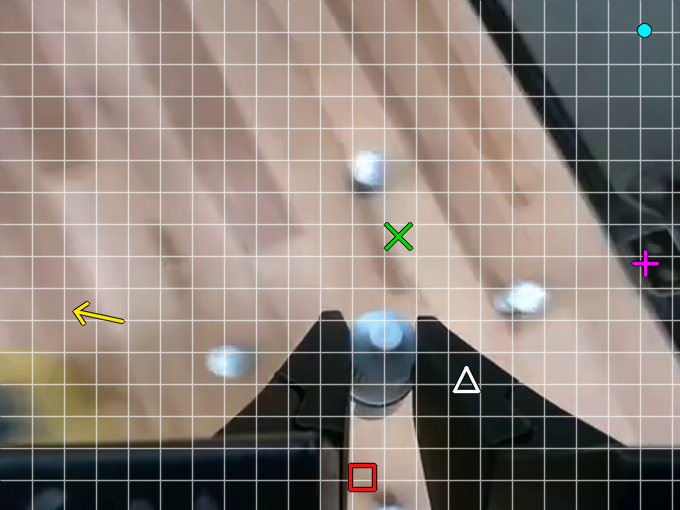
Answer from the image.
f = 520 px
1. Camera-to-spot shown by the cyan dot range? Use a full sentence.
The z-distance from the camera to the spot shown by the cyan dot is 128.8 cm.
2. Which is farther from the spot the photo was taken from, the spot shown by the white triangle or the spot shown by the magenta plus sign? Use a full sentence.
Out of the spot shown by the white triangle and the spot shown by the magenta plus sign, the one further from the camera is the spot shown by the magenta plus sign.
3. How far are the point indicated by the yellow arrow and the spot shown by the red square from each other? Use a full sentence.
The distance from the point indicated by the yellow arrow to the spot shown by the red square is 20.0 cm.
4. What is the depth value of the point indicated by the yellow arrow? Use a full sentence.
The distance from the camera to the point indicated by the yellow arrow is 31.3 cm.
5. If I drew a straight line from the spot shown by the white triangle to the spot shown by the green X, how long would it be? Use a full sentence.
Measured point to point, the spot shown by the white triangle and the spot shown by the green X are 25.8 cm apart.
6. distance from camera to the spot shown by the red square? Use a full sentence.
The camera's distance to the spot shown by the red square comes out to 30.5 cm.
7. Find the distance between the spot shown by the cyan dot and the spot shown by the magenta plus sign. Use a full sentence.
The vector from the spot shown by the cyan dot to the spot shown by the magenta plus sign has a length of 127.4 cm.
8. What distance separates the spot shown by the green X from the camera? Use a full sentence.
Measured from the camera, the spot shown by the green X is 33.2 cm away.
